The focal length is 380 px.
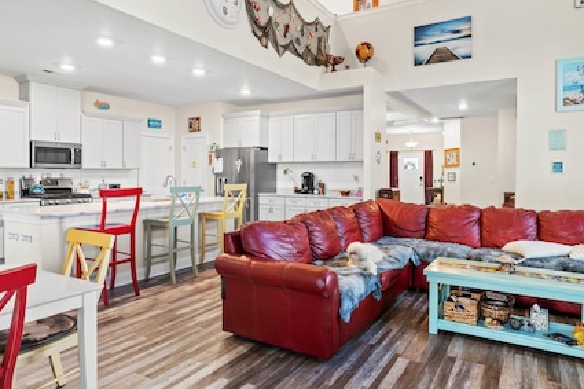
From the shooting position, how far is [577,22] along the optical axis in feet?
15.1

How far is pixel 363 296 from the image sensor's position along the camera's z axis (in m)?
2.83

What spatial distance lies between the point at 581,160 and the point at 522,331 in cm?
319

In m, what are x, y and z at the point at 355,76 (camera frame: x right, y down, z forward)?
(1.02, -1.88, 5.93)

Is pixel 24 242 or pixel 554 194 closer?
pixel 24 242

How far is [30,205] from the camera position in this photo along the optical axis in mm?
5552

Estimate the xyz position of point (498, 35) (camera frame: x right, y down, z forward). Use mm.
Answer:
(2903, -2240, 5104)

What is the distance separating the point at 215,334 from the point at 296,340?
76 centimetres

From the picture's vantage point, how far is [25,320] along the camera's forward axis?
157cm

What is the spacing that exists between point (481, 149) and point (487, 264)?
21.7 ft

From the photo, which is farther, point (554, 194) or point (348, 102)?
point (348, 102)

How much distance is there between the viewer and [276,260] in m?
2.97

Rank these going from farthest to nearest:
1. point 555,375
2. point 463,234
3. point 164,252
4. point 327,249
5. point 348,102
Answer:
point 348,102 → point 164,252 → point 463,234 → point 327,249 → point 555,375

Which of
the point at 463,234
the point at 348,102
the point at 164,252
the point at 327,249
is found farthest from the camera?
the point at 348,102

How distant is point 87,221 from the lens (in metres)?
3.89

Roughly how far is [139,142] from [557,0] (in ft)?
22.8

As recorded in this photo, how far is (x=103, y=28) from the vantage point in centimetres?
366

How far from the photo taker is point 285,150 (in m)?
7.13

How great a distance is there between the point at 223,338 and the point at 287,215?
4025 mm

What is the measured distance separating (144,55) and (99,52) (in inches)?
19.4

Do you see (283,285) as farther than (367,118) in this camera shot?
No

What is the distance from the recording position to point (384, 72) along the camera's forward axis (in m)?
6.09

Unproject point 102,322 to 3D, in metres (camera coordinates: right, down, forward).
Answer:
(-1.57, 1.06, 3.37)
